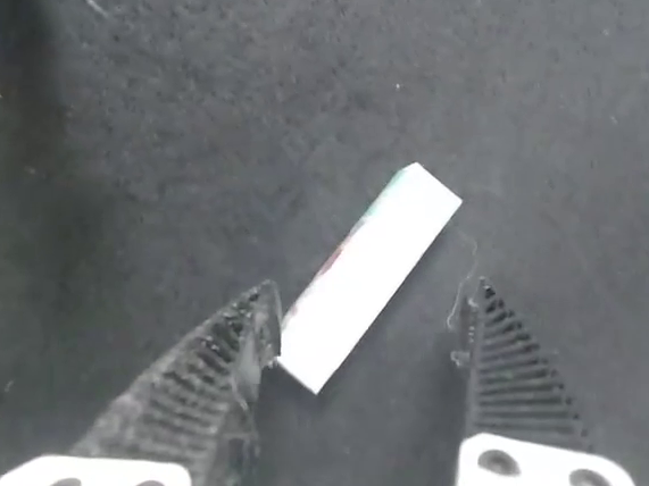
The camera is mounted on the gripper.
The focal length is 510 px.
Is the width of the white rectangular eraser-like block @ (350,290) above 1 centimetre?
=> Yes.
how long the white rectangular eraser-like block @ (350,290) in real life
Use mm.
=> Maybe 71 millimetres.
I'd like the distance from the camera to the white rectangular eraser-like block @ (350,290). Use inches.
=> Roughly 5.9 inches from the viewpoint.
